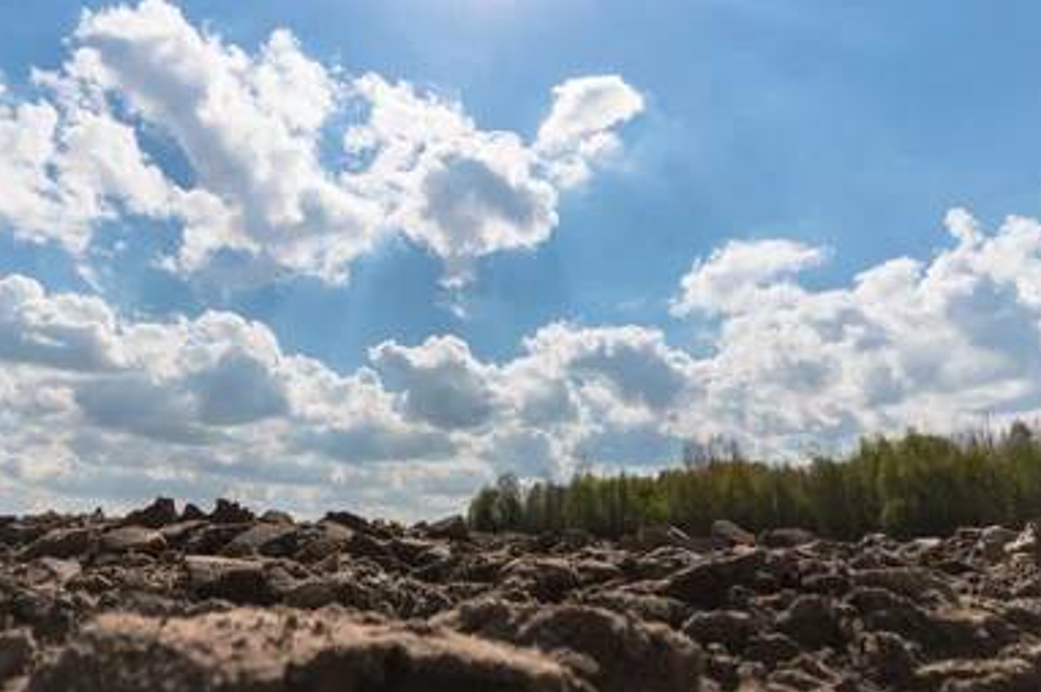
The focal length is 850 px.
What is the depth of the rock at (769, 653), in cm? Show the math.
Edge pixels: (745, 650), (801, 650)
Actual size ~ 21.8 cm
Size in pixels = 801 - 745 = 56 px
Depth = focal length * actual size / size in pixels = 850 * 21.8 / 56 = 330.9 cm
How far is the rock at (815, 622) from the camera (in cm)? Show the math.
Edge pixels: (775, 624), (842, 624)
Actual size ~ 27.6 cm
Size in pixels = 842 - 775 = 67 px
Depth = focal length * actual size / size in pixels = 850 * 27.6 / 67 = 350.1 cm
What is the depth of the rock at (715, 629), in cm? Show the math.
Edge pixels: (686, 620), (755, 634)
Actual size ~ 27.7 cm
Size in pixels = sqrt((755 - 686)**2 + (634 - 620)**2) = 70 px
Depth = focal length * actual size / size in pixels = 850 * 27.7 / 70 = 336.4 cm
